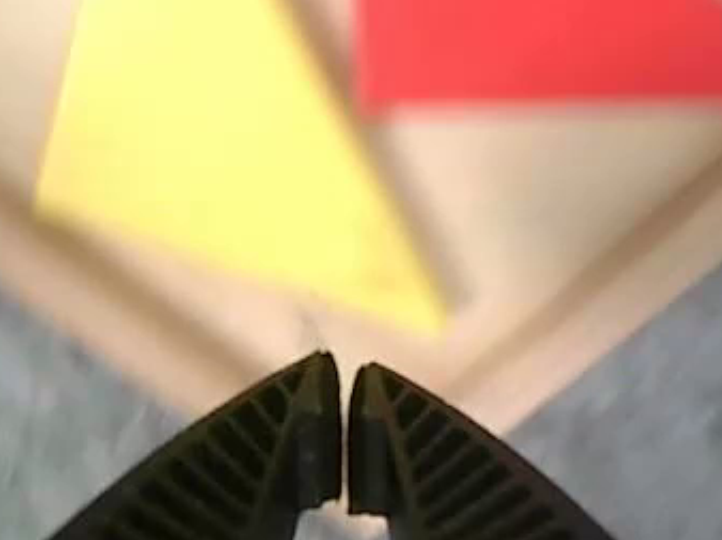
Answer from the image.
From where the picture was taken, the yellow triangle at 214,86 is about 15.2cm away.
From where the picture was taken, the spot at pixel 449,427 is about 11.1cm away.
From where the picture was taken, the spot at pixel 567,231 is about 16.1cm away.
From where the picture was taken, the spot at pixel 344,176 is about 15.7cm away.
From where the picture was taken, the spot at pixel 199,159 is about 15.8cm away.
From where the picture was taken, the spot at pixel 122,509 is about 9.7cm away.
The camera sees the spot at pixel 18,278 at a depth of 16.9cm.
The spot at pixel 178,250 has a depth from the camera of 16.7cm.
